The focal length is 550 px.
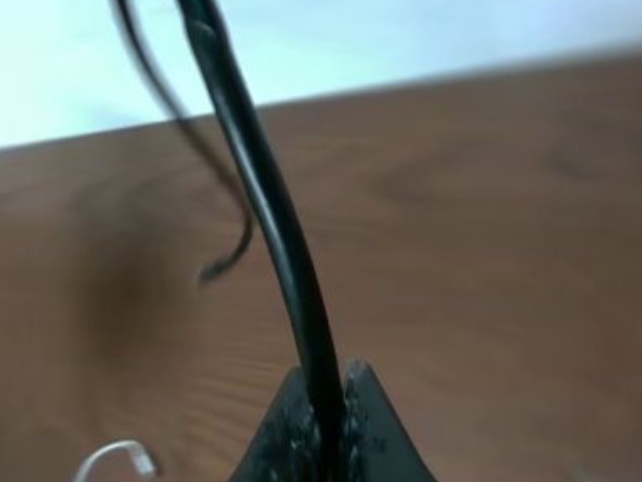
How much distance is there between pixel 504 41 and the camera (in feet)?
1.39

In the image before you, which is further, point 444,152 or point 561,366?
point 444,152

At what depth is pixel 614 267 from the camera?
358mm

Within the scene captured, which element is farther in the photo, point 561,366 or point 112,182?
point 112,182

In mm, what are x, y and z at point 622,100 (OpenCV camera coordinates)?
(222, -104, 399)

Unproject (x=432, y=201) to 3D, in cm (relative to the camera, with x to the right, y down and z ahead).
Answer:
(8.9, -3.2, 43.9)

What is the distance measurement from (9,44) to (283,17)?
12.28 inches

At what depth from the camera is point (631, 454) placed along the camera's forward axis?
0.32m

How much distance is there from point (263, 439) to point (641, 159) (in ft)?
1.28

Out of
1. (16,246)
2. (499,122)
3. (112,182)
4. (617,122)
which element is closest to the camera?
(617,122)

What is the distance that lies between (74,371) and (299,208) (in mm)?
287

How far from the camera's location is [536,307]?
1.218 ft

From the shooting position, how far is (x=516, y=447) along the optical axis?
1.131 feet

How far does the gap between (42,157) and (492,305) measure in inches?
25.53

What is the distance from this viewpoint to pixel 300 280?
8.2 centimetres

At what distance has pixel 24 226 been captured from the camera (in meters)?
0.71

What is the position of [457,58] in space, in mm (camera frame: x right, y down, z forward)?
(114, -152, 451)

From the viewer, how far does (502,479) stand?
342 millimetres

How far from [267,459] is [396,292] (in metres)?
0.36

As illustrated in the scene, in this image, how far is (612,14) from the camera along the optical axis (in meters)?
0.38

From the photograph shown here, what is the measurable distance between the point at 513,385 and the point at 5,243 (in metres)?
0.65

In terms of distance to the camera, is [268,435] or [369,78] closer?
[268,435]

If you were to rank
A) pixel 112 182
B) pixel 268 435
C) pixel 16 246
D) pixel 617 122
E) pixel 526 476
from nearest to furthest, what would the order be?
pixel 268 435 → pixel 526 476 → pixel 617 122 → pixel 112 182 → pixel 16 246
